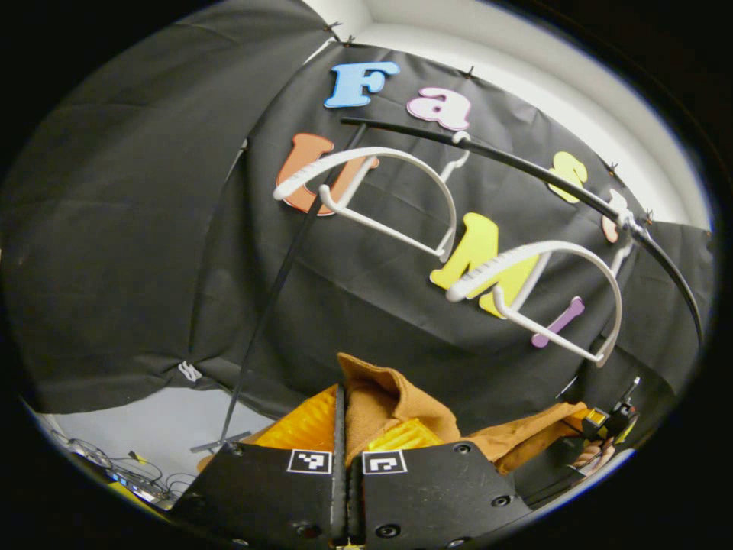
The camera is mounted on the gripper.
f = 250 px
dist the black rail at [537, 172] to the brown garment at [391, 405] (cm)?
28.1
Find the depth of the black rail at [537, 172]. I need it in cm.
19.6
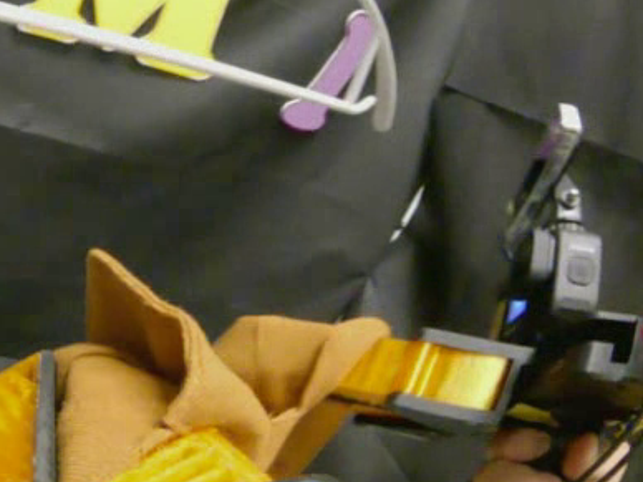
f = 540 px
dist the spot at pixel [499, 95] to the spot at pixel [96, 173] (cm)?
69.9
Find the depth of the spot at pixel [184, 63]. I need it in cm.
22.7
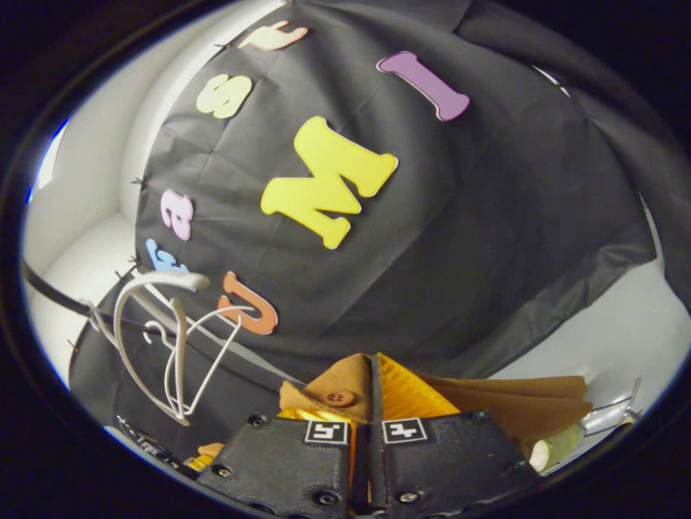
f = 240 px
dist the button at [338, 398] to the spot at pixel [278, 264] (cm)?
71.8
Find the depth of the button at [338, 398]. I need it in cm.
9.0
